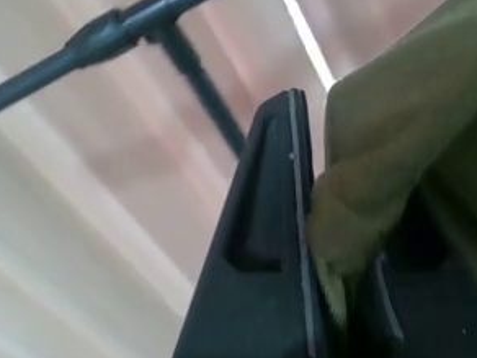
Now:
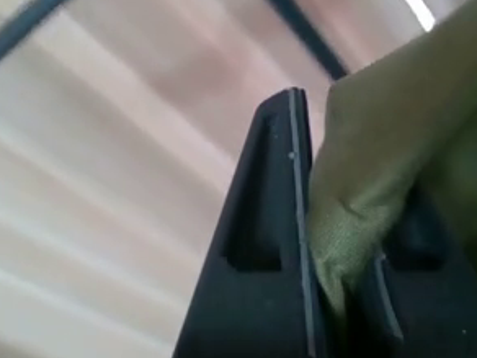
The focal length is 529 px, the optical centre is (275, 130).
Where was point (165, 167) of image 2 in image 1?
[89, 244]
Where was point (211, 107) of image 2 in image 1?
[145, 191]
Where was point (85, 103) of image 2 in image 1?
[17, 173]
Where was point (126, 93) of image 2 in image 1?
[61, 168]
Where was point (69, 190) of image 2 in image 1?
out of view
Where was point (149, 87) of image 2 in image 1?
[86, 165]
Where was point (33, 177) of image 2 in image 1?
out of view
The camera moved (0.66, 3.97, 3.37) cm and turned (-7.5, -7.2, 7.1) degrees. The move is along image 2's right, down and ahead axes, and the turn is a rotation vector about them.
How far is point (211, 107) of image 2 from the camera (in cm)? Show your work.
Match in image 1: (145, 191)
Lens distortion: small
With the camera's turn undone = (145, 191) rotated by (7.5, 7.2, -7.1) degrees = (218, 132)
Parallax in y = 132 - 107 = 25 px
Pixels from centre = 132 - 130 = 2 px
Depth = (focal length × move down - pixels from centre × move ahead) / parallax = (529 × 3.97 - 2 × 3.37) / 25 = (2100.13 - 6.74) / 25 = 2093.39 / 25 = 83.7 cm
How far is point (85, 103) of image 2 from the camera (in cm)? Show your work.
Match in image 1: (17, 173)
Lens distortion: small
With the camera's turn undone = (17, 173) rotated by (7.5, 7.2, -7.1) degrees = (99, 129)
Parallax in y = 129 - 103 = 26 px
Pixels from centre = 129 - 130 = -1 px
Depth = (focal length × move down - pixels from centre × move ahead) / parallax = (529 × 3.97 - (-1) × 3.37) / 26 = (2100.13 - (-3.37)) / 26 = 2103.5 / 26 = 80.9 cm
